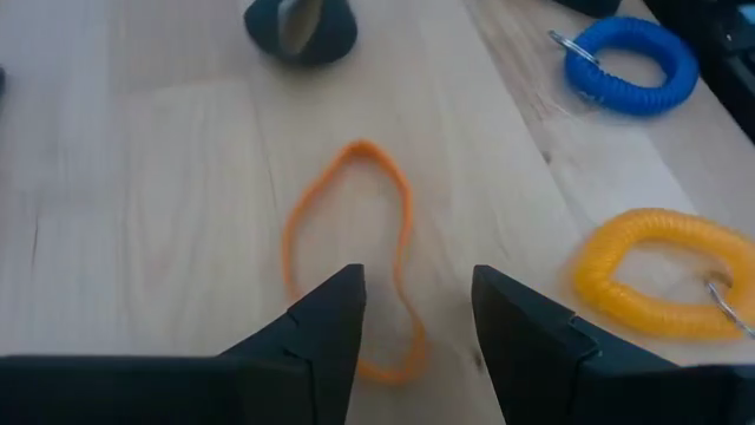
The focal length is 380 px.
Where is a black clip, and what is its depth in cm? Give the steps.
Position in the image: (301, 27)
Opposite edges: (249, 33), (356, 33)
Apparent size = 356 − 249 = 107 px
Real size ≈ 3.9 cm
Depth = focal length × real size / apparent size = 380 × 3.9 / 107 = 13.9 cm
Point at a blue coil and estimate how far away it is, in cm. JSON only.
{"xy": [625, 64], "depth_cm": 15.9}
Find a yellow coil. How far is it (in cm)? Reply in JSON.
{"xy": [661, 272], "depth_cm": 12.2}
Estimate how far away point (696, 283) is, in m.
0.12
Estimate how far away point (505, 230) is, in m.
0.12
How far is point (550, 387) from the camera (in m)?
0.07
